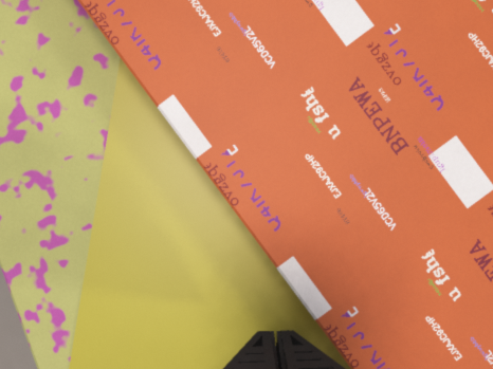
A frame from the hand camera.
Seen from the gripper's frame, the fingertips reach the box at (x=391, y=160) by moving 1.4 in right, 2.3 in up and 0.7 in forward.
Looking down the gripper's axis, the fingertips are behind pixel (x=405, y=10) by 1.4 in.
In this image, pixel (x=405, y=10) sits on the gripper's right.
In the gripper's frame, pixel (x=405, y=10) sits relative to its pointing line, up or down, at 3.9 in up.
